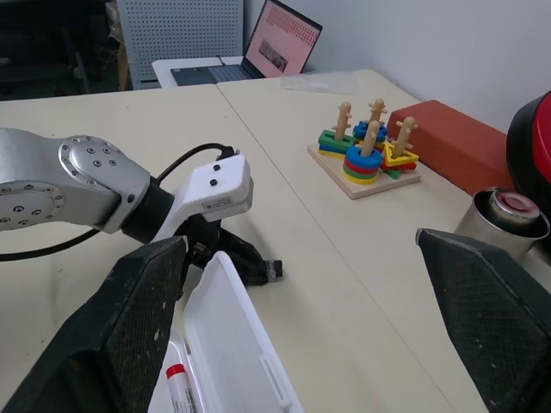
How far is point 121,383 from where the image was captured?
0.201 feet

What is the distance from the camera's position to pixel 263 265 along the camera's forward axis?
1.089 feet

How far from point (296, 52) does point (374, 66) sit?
9.28 inches

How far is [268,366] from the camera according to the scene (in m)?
0.175

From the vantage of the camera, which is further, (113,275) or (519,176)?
(519,176)

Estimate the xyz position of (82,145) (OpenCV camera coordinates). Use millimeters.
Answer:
(-138, -45, 247)

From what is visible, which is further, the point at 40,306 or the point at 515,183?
the point at 515,183

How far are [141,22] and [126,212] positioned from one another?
3.923ft

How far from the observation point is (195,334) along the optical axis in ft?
0.877

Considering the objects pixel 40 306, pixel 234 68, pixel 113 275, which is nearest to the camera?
pixel 113 275

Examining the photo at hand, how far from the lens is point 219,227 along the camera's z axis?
28.9cm

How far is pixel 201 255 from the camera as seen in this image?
0.289m

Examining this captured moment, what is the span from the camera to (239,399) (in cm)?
21.3

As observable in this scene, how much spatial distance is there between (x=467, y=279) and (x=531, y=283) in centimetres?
1.3

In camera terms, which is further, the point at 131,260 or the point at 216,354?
the point at 216,354

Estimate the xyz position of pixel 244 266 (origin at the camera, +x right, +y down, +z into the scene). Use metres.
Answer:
(-0.025, 0.055, 0.317)

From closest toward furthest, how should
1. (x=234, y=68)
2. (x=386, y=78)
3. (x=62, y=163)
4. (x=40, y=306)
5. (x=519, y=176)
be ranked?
(x=62, y=163) → (x=40, y=306) → (x=519, y=176) → (x=386, y=78) → (x=234, y=68)

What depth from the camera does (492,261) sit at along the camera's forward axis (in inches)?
2.83

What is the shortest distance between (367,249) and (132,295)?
1.146ft

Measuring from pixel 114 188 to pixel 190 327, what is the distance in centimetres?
12.3

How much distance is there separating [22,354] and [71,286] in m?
0.065

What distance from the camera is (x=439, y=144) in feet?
1.638

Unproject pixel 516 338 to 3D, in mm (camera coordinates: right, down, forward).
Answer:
(46, 25, 63)
